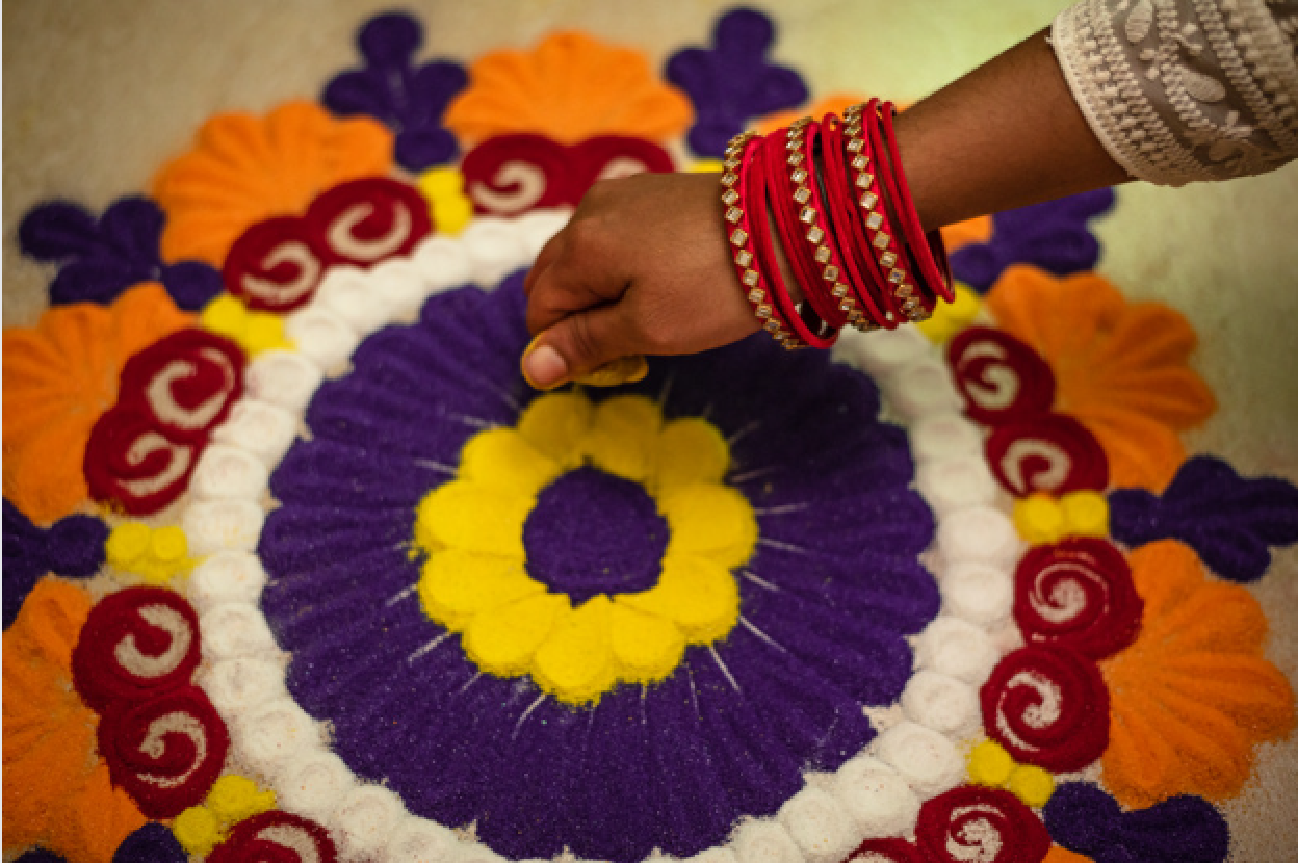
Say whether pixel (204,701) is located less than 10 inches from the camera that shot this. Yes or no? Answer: no
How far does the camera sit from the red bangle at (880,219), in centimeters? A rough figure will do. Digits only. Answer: 39
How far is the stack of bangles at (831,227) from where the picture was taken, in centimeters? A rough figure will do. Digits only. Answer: 40
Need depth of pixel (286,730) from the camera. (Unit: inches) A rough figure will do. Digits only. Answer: 16
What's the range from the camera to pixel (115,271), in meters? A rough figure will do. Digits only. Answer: 0.50
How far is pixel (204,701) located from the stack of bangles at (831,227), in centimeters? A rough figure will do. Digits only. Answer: 24
